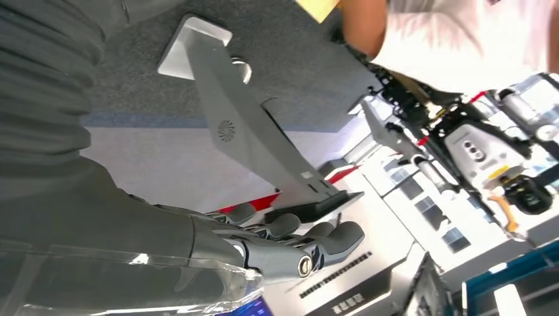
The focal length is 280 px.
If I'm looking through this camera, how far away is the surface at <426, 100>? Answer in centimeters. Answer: It's 189.2cm away.
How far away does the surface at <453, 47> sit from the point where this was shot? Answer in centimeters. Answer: The camera is 63.3cm from the surface at <453, 47>.
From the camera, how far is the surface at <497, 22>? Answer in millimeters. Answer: 617mm or so.
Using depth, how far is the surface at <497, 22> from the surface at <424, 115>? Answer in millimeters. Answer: Best guess: 1368mm.
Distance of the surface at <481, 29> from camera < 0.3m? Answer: no
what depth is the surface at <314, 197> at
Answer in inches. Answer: Approximately 40.9in.
